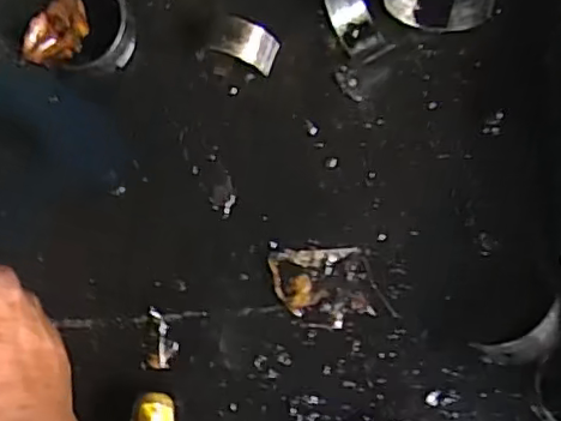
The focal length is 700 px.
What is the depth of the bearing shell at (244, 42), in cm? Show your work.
Edges: (215, 29), (276, 58)
Real size ≈ 4.8 cm
Size in pixels = √((276 - 215)² + (58 - 29)²) = 68 px
Distance from the camera = focal length × real size / size in pixels = 700 × 4.8 / 68 = 49.4 cm
